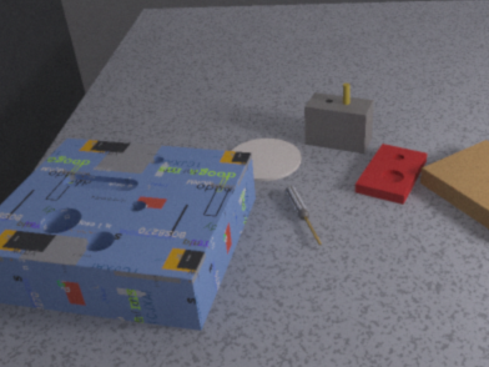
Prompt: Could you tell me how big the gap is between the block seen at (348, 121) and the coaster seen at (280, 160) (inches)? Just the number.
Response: 0.6

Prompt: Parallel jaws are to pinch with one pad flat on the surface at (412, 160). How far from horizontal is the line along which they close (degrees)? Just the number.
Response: 90

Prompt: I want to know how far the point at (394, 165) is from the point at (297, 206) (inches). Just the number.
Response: 5.3

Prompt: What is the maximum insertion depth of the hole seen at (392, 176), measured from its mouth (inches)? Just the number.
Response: 0.2

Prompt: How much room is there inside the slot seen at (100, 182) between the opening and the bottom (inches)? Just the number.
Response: 0.3

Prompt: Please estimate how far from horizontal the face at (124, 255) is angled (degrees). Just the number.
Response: 0

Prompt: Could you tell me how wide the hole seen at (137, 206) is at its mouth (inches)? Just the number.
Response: 0.7

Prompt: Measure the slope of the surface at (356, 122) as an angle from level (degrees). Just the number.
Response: 90

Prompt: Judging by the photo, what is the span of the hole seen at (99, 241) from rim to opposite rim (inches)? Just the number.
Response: 1.0

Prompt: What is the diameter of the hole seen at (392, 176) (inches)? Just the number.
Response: 1.0

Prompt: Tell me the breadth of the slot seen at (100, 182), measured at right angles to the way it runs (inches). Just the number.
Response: 0.8

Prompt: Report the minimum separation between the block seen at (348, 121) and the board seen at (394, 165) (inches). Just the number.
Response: 0.7

